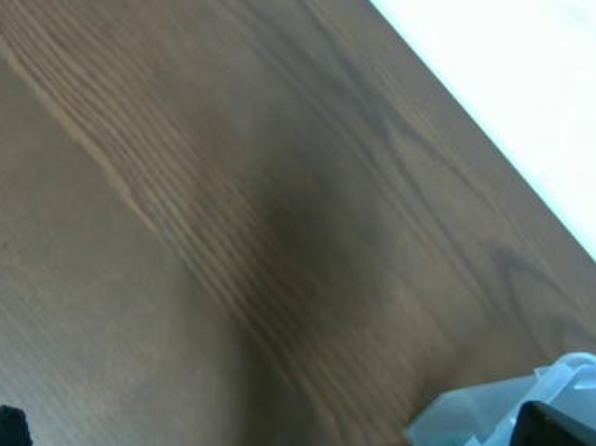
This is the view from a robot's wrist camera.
Before grasping the container at pixel (462, 420), should you move the gripper right?
A: No B: Yes
B

What's the approach-axis offset to the container at pixel (462, 420) from the fingertips?
A: 13.1 centimeters B: 22.7 centimeters C: 7.6 centimeters D: 39.2 centimeters
B

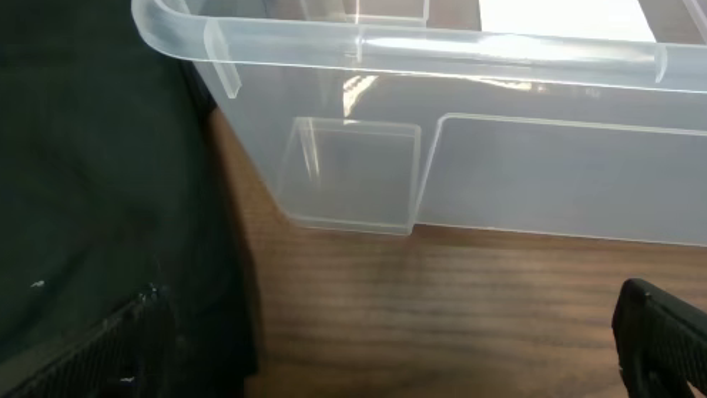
Before grasping the black garment at pixel (74, 199), should you move the gripper right?
A: No B: Yes
A

What's the approach-axis offset to the container at pixel (525, 57) from the fingertips?
A: 4.3 centimeters B: 2.5 centimeters
A

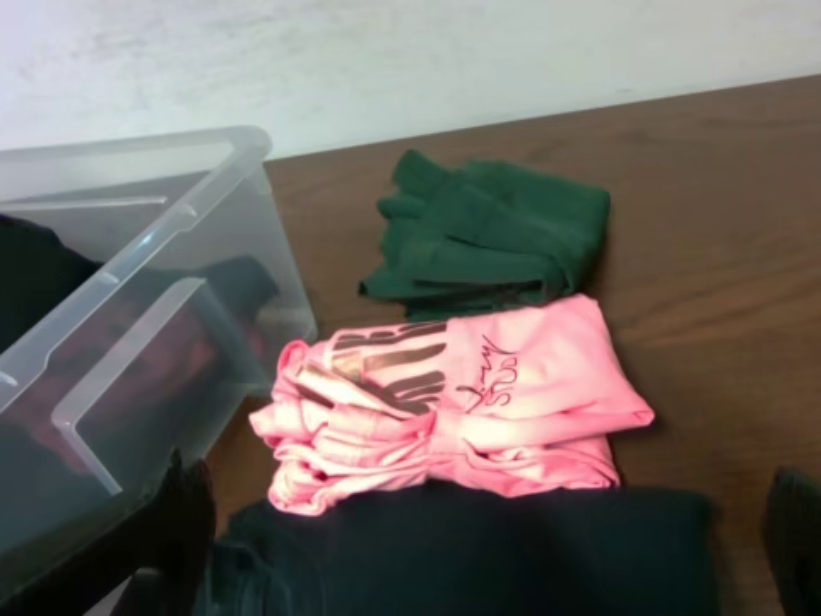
Before grasping the container at pixel (118, 385), should you move the gripper right?
A: No B: Yes
A

What's the approach-axis offset to the container at pixel (118, 385) from the fingertips?
A: 12.6 centimeters B: 6.3 centimeters
A

